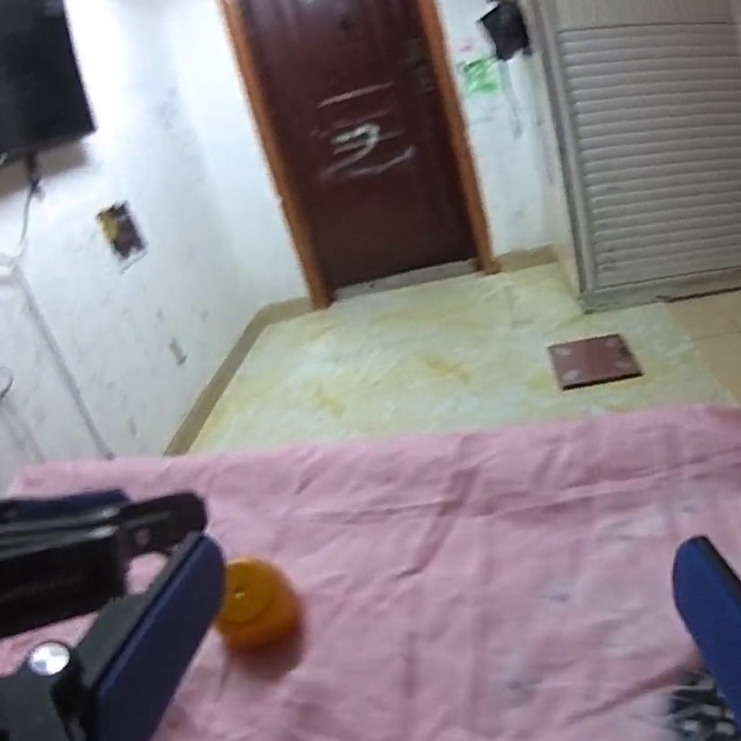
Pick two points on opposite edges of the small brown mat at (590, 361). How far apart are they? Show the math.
Real size ≈ 26.8 cm
Endpoints: (553, 368), (633, 354)
Size in pixels = √((633 − 553)² + (368 − 354)²) = 81 px
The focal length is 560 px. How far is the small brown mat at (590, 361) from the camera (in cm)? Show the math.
Depth = focal length × real size / size in pixels = 560 × 26.8 / 81 = 185.3 cm
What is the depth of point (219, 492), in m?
0.302
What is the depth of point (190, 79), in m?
2.041
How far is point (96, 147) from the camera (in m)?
1.462
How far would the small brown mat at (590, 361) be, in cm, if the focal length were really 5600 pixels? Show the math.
Depth = focal length × real size / size in pixels = 5600 × 26.8 / 81 = 1852.8 cm
